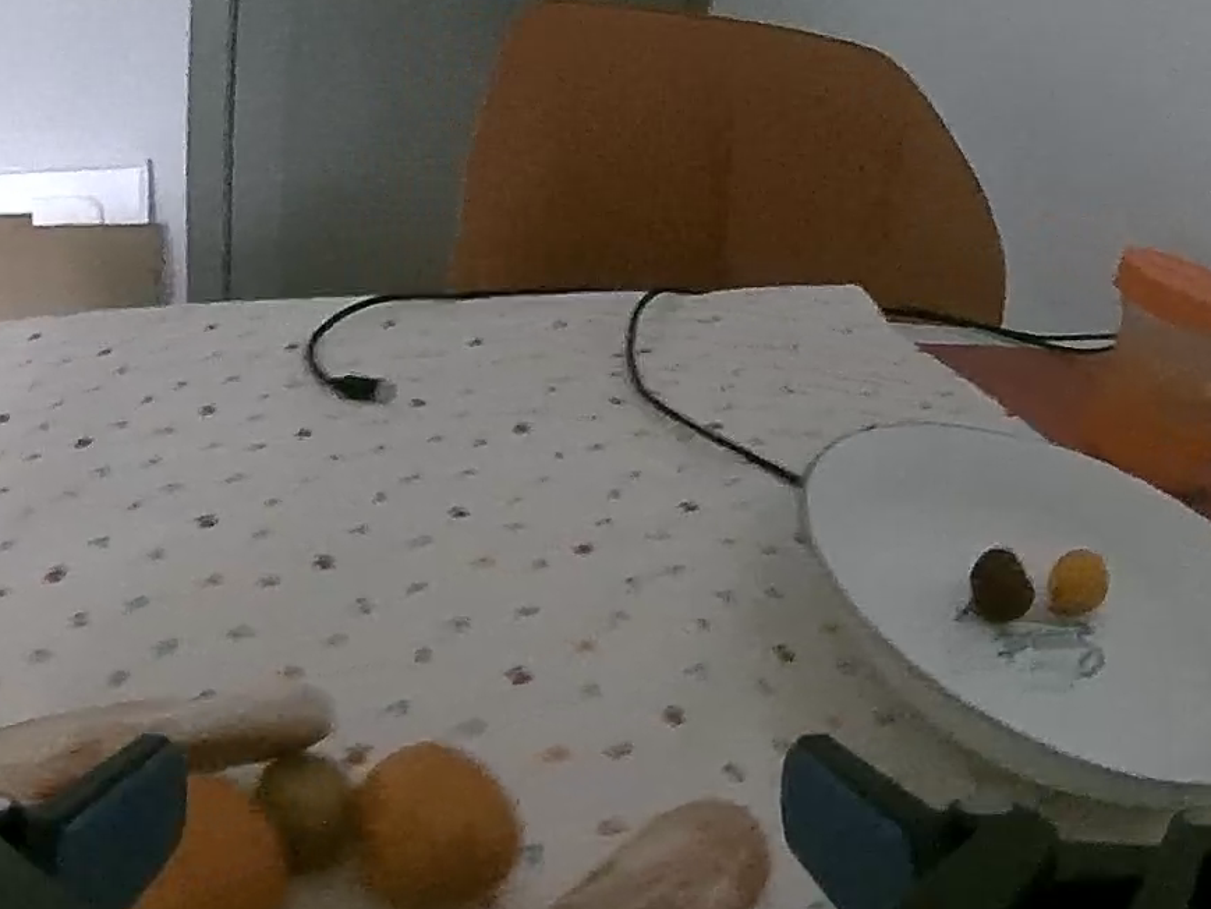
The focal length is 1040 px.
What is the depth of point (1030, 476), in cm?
38.2
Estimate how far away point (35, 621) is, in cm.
29.3
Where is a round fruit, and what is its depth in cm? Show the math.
Location: (442, 834)
Edge pixels: (359, 837), (517, 820)
Size in pixels = sqrt((517 - 359)^2 + (837 - 820)^2) = 159 px
True size: about 3.5 cm
Distance = focal length * true size / size in pixels = 1040 * 3.5 / 159 = 22.9 cm
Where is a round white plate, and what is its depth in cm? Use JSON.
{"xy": [1139, 701], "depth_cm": 30.1}
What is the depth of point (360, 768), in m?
0.26
